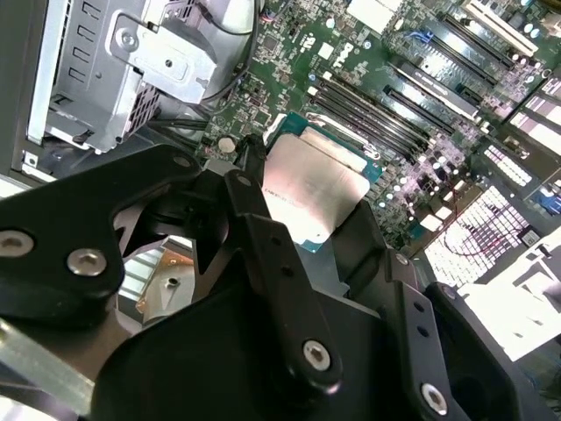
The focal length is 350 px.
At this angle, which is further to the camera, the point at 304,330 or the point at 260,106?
the point at 260,106

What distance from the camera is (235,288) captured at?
3.16 inches

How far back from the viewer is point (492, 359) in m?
0.090

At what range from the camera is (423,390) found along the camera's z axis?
68 millimetres

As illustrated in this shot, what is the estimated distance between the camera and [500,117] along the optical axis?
14.95 inches

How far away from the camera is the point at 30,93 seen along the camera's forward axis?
24.5 cm

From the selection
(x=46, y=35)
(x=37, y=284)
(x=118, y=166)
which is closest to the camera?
(x=37, y=284)

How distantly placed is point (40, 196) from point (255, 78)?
333mm

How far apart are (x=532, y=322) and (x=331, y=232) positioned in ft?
2.007

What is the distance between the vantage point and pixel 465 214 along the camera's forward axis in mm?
404

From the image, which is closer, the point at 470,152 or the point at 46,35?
the point at 46,35

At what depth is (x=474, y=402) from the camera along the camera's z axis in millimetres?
88

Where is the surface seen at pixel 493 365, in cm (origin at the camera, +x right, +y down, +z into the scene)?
(5.6, 4.1, 8.9)

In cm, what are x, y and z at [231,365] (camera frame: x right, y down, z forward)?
(-0.9, 2.9, 6.4)

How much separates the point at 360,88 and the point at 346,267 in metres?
0.284

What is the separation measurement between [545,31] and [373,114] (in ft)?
0.570

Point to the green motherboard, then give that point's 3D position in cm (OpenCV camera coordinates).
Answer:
[421,105], at (15.6, -11.2, 37.9)

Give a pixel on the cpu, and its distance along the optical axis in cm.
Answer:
(316, 188), 14.6 cm

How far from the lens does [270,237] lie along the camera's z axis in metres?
0.089
